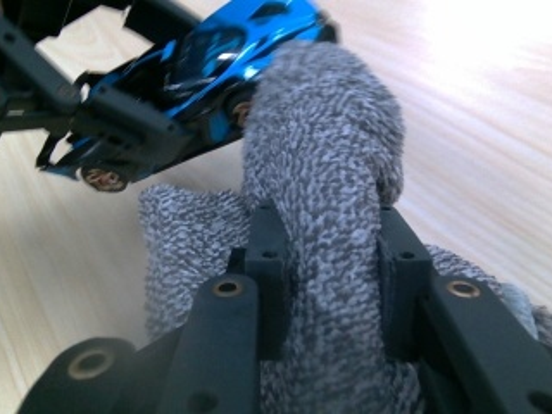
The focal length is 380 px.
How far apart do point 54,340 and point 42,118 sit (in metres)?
0.136

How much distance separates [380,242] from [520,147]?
0.175m

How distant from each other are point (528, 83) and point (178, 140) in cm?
21.6

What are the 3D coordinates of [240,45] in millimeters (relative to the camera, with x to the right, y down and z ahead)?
(-14, -64, 149)

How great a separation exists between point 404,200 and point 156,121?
0.133 meters

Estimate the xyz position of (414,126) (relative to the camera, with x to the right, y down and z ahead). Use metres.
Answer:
(0.086, -0.050, 0.229)

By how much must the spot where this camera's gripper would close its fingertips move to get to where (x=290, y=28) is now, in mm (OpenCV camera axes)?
(-7, -75, 32)

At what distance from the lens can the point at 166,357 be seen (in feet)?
0.202

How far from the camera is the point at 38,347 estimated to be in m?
0.208

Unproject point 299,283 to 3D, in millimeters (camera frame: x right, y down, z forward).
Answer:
(5, 16, 77)

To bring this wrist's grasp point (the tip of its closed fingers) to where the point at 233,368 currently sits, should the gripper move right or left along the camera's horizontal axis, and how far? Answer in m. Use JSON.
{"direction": "left", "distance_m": 0.019}

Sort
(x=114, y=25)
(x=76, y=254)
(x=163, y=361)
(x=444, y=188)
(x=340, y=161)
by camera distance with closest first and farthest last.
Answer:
(x=163, y=361), (x=340, y=161), (x=444, y=188), (x=76, y=254), (x=114, y=25)

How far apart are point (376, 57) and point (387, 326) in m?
0.245

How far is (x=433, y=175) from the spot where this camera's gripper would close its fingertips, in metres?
0.124

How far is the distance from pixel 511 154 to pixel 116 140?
0.200 meters

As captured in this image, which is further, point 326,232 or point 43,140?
point 43,140

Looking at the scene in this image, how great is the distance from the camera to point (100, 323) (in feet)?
0.680

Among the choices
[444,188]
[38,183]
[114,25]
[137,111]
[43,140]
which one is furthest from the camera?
[114,25]

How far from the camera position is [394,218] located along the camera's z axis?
0.087m

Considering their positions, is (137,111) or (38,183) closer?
(137,111)

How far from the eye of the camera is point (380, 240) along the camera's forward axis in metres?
0.078

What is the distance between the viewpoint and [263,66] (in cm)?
13.8

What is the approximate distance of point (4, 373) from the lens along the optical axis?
20.4cm

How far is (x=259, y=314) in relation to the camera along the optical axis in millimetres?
65

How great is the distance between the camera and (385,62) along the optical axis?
0.873 ft

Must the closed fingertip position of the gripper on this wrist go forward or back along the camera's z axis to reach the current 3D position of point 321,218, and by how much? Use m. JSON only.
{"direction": "back", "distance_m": 0.032}
